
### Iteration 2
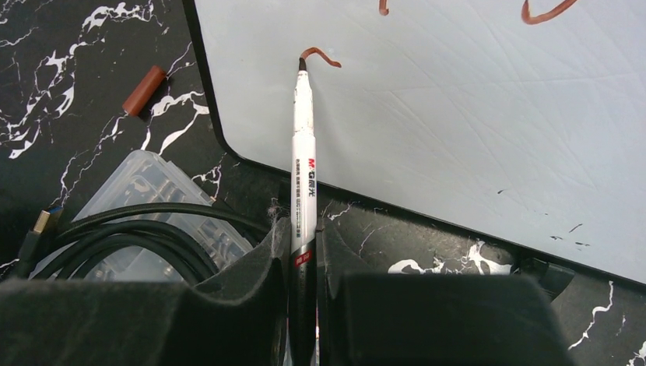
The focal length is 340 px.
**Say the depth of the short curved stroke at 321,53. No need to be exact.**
Looks like 142 mm.

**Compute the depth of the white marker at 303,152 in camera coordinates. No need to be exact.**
The depth is 135 mm.

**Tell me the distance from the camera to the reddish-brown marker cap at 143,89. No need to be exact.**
The reddish-brown marker cap at 143,89 sits about 254 mm away.

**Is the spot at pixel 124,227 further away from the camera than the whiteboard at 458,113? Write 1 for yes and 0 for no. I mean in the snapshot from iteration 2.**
1


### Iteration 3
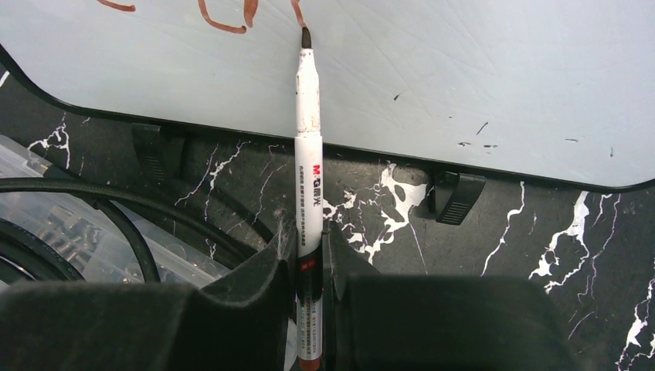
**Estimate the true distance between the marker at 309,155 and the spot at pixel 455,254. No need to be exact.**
roughly 117 mm

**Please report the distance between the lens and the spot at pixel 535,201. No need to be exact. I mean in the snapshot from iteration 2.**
It's about 159 mm away.

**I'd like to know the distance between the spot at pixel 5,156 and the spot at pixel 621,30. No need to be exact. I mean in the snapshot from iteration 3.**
About 243 mm apart.

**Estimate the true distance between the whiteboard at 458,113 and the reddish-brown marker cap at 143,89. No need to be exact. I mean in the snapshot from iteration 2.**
Just about 228 mm.

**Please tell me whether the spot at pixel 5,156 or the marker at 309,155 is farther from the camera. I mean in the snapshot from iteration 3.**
The spot at pixel 5,156 is further away.

